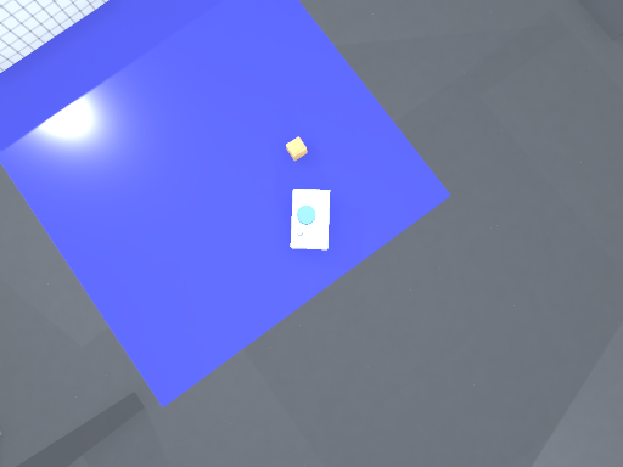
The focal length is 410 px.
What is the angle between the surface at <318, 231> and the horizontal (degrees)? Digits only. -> 1
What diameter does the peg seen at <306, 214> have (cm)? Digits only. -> 4.9
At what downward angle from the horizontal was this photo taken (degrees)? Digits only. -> 84
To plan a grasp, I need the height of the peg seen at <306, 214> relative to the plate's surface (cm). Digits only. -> 2.0
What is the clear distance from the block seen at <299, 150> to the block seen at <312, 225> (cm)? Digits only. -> 9.4
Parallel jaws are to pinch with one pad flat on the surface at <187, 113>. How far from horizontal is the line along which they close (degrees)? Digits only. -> 90
